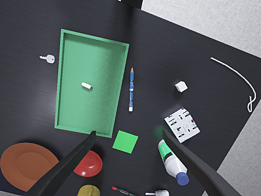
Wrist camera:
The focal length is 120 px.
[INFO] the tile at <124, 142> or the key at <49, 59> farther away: tile
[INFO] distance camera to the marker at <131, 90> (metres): 0.40
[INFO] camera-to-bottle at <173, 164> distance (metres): 0.35
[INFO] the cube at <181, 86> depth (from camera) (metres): 0.39
